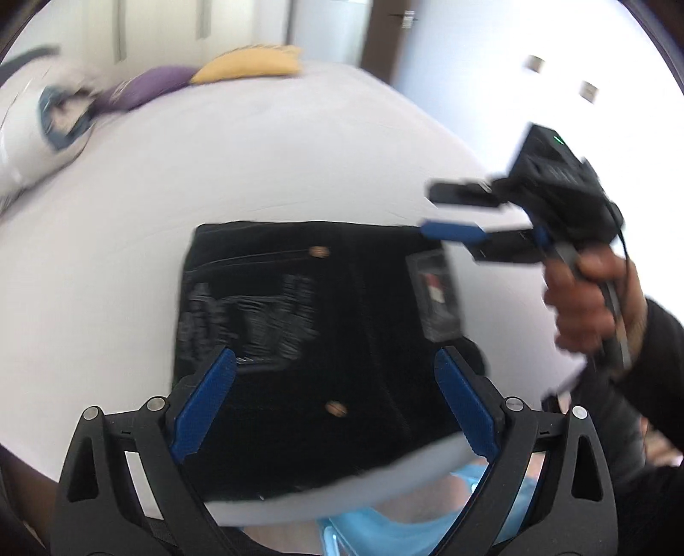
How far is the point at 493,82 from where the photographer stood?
0.997 m

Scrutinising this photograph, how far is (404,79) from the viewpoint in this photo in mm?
1714

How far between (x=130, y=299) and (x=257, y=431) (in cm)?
20.5

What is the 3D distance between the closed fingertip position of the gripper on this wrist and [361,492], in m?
0.145

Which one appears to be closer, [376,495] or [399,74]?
[376,495]

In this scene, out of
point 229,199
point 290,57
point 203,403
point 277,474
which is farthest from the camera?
point 290,57

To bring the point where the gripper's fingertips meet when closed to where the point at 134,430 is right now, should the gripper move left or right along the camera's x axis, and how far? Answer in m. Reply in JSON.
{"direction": "left", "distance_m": 0.059}

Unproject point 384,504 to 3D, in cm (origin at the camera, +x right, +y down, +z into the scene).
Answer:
(4.1, 18.9, 16.2)

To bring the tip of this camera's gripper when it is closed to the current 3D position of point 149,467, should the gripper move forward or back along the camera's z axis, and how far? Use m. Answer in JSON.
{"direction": "back", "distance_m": 0.090}

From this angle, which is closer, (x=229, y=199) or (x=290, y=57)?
(x=229, y=199)

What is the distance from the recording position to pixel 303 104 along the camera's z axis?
22.56 inches

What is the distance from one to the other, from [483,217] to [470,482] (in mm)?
392

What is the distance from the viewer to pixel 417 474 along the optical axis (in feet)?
0.591

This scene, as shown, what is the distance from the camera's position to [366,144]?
1.541 feet

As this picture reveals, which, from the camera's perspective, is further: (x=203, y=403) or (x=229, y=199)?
(x=229, y=199)

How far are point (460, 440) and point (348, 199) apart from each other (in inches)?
12.92

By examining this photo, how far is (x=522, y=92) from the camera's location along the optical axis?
2.811 ft

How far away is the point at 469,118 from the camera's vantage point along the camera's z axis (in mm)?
1277

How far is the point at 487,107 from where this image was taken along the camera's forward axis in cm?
112.1

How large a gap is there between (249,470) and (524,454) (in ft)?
0.573

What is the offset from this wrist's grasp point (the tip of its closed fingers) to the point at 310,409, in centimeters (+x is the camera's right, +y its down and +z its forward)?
(-1.8, 5.8, 4.4)

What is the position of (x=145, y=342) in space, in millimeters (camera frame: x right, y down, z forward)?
(-189, 61, 208)

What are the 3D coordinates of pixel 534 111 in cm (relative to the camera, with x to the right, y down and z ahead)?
(100.6, -85.7, 84.5)

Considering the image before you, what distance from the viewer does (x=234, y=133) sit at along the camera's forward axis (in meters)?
0.446

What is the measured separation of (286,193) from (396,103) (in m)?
0.620

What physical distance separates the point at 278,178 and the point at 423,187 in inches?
9.37

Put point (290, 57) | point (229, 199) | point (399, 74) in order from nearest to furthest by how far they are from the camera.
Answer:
point (229, 199) < point (290, 57) < point (399, 74)
